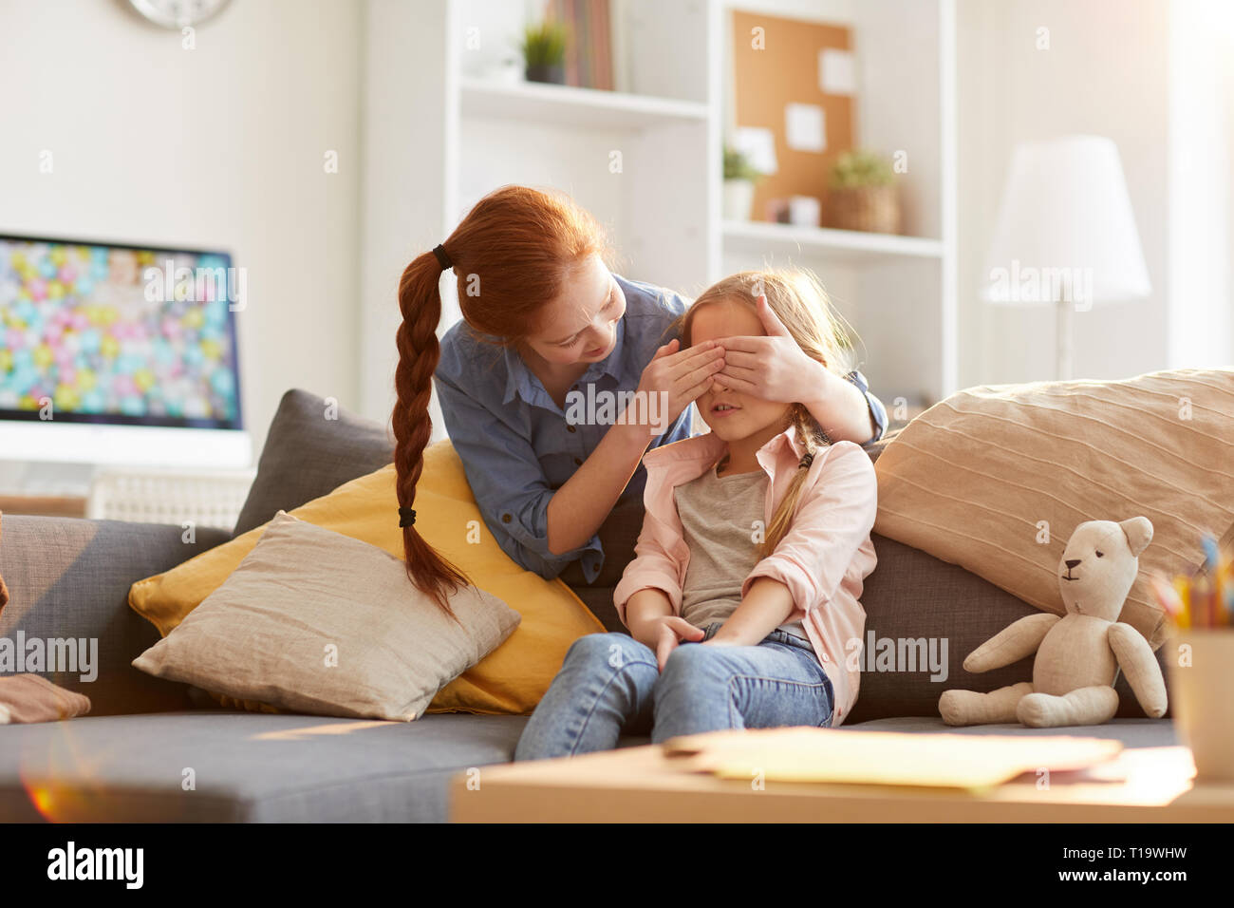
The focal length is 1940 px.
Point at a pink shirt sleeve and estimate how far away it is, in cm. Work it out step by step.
Location: (826, 529)
Edges: (793, 599), (865, 452)
Size in the image = √((865 − 793)² + (599 − 452)²) = 164 px
Actual size ≈ 19.0 cm
Depth = focal length × actual size ÷ size in the image = 1940 × 19.0 ÷ 164 = 224.8 cm
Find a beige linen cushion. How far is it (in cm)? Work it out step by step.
Location: (326, 629)
Edges: (140, 655), (511, 633)
Size in the image = √((511 − 140)² + (655 − 633)²) = 372 px
Actual size ≈ 44.5 cm
Depth = focal length × actual size ÷ size in the image = 1940 × 44.5 ÷ 372 = 232.1 cm
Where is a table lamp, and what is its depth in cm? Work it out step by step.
Location: (1065, 235)
Edges: (1060, 378), (1070, 136)
Size in the image = √((1070 − 1060)² + (378 − 136)²) = 242 px
Actual size ≈ 48.0 cm
Depth = focal length × actual size ÷ size in the image = 1940 × 48.0 ÷ 242 = 384.8 cm
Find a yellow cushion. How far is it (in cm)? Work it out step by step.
Location: (451, 538)
Edges: (132, 586), (603, 627)
Size in the image = √((603 − 132)² + (627 − 586)²) = 473 px
Actual size ≈ 59.9 cm
Depth = focal length × actual size ÷ size in the image = 1940 × 59.9 ÷ 473 = 245.7 cm
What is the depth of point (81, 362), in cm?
355.5
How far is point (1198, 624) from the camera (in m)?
1.59
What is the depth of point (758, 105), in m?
4.50
